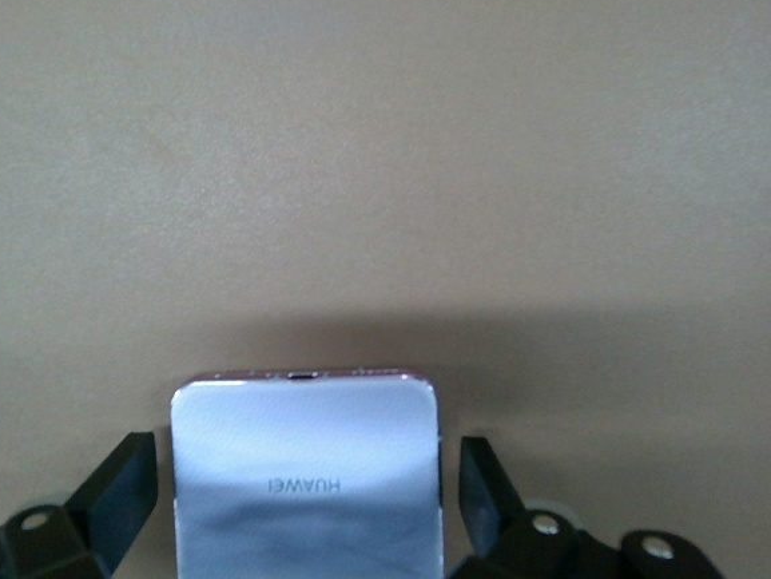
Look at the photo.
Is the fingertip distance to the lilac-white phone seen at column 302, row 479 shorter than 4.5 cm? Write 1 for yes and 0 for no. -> 1
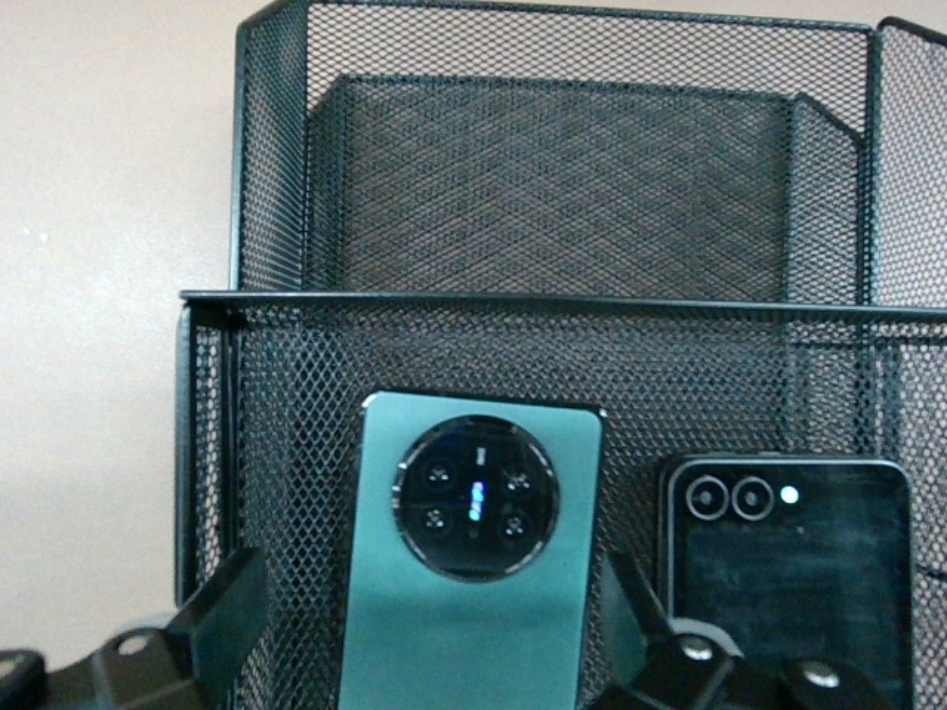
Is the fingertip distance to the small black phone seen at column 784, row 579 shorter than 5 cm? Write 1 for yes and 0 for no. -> 0
